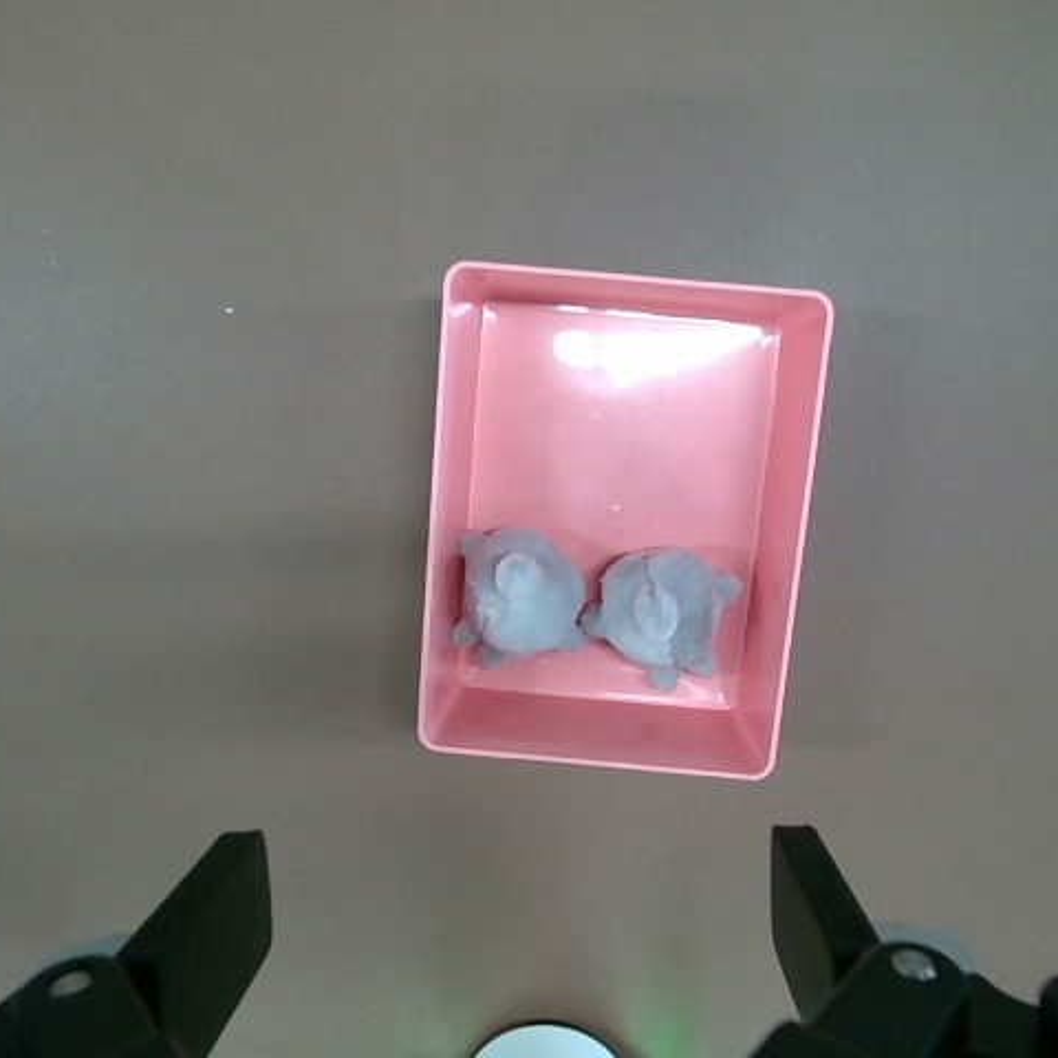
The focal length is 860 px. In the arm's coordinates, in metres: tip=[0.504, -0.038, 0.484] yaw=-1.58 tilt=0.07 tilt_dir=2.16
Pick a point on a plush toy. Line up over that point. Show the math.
Plush toy: pixel (662, 596)
Going straight down, the gripper lands at: (590, 512)
Gap right in the image: about 0.050 m
Gap up in the image: about -0.049 m
Image right, in the arm's axes = (cos(yaw), sin(yaw)) = (cos(-1.58), sin(-1.58)) = (-0.009, -1.000)
Image up, in the arm's axes = (-sin(yaw), cos(yaw)) = (1.000, -0.009)
Move = gap right * image right + gap up * image up = 0.050 * (-0.009, -1.000) + (-0.049) * (1.000, -0.009) = (-0.049, -0.050) m
New position = tip + move = (0.504, -0.038) + (-0.049, -0.050) = (0.455, -0.088) m
Distance to move = sqrt((-0.049)^2 + (-0.050)^2) = 0.070 m
Lined up already (within 0.02 m)? 0.070 >= 0.02, so no
